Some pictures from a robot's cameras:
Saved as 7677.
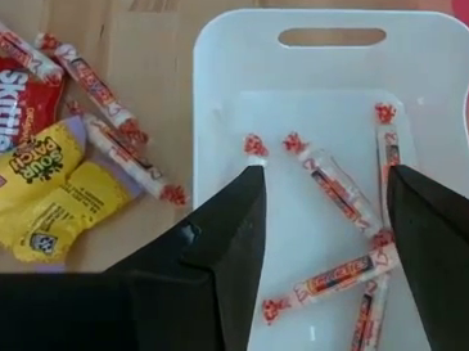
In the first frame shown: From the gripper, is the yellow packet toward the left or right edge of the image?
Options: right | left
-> left
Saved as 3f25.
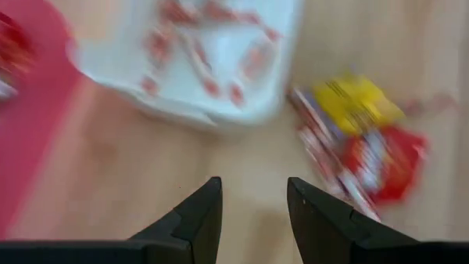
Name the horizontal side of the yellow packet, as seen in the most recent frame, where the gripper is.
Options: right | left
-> left
